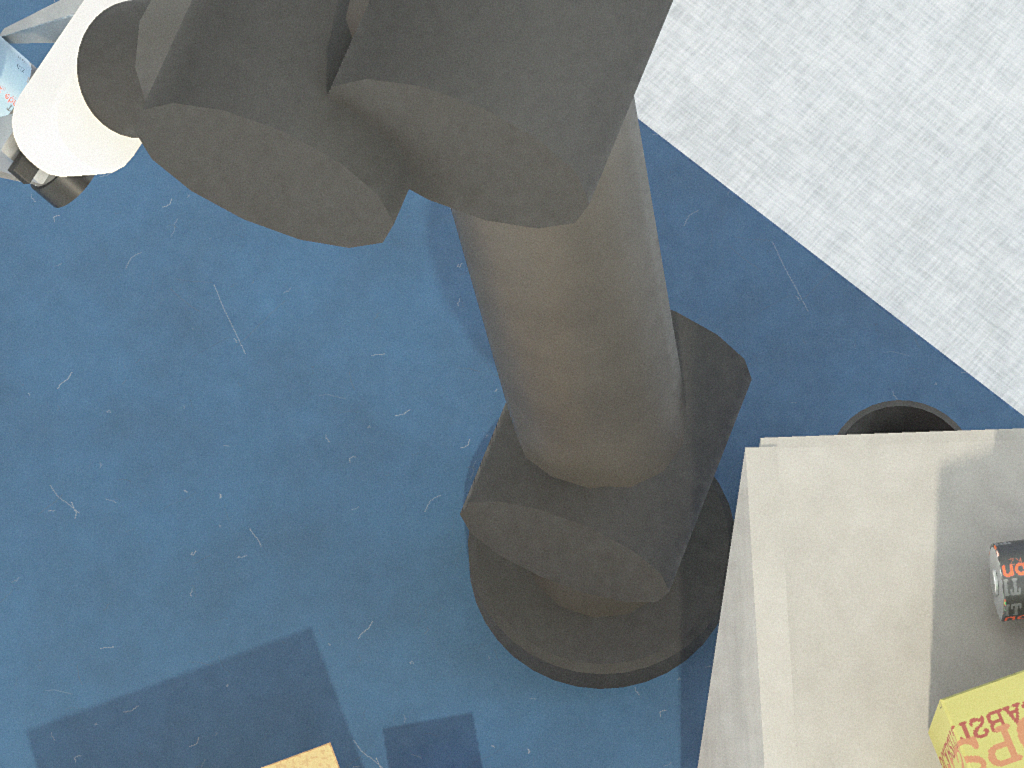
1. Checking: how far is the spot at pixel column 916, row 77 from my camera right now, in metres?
2.91 m, roughly.
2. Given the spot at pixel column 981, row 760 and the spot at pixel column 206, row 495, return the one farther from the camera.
The spot at pixel column 206, row 495, by depth.
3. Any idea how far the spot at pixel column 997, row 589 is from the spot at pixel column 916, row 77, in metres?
I'd say 1.71 m.
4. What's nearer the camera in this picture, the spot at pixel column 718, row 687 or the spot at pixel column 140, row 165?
It's the spot at pixel column 718, row 687.
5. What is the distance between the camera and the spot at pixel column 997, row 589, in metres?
Approximately 1.24 m.
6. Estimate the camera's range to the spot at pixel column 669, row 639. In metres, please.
Looks like 1.87 m.
